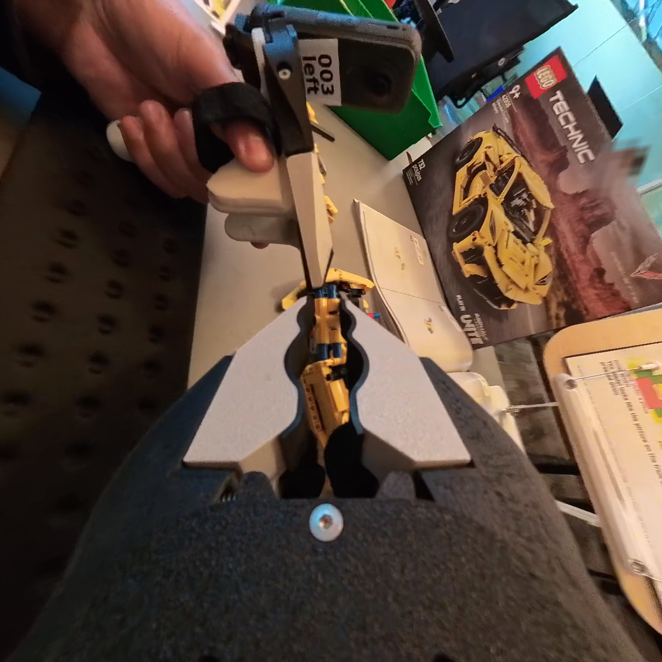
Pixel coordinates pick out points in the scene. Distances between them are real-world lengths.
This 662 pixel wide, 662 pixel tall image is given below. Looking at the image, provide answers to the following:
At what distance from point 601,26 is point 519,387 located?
431.1cm

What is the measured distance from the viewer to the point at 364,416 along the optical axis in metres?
0.074

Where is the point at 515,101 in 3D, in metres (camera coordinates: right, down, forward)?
(0.286, -0.356, 0.430)

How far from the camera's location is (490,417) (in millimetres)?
74

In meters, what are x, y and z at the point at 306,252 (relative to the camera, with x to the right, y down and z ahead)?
(-0.012, -0.040, 0.140)

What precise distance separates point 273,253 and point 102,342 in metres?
0.166

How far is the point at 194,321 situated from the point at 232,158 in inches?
4.12

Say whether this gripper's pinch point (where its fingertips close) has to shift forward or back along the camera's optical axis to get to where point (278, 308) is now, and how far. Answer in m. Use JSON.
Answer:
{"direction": "forward", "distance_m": 0.106}

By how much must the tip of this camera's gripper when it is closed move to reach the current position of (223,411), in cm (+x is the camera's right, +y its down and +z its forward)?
(-2.8, 3.7, -7.7)

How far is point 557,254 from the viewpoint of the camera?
1.324 ft

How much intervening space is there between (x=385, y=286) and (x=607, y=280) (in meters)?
0.295

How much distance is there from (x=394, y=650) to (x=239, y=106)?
17.8 cm

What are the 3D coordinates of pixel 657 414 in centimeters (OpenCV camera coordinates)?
(37.6, 9.7, 32.0)

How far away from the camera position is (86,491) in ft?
0.411

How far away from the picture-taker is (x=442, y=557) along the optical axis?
4.5 cm

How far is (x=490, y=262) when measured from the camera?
1.516 feet

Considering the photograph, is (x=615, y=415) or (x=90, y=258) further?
(x=615, y=415)

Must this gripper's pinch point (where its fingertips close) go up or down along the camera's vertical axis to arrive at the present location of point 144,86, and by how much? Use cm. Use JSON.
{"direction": "up", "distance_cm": 12.4}

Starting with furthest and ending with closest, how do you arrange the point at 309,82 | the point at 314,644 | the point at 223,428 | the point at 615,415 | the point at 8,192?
the point at 615,415 > the point at 309,82 > the point at 8,192 > the point at 223,428 > the point at 314,644

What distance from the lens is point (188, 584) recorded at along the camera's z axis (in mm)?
43

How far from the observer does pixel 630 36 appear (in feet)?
10.084

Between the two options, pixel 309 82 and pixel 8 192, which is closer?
pixel 8 192

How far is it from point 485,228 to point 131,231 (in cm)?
49.3

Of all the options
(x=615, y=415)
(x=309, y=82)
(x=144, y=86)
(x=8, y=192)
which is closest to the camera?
(x=8, y=192)

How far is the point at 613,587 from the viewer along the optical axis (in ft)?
5.184

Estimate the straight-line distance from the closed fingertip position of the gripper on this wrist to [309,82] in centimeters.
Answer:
16.7

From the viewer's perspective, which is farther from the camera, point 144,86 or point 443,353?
point 443,353
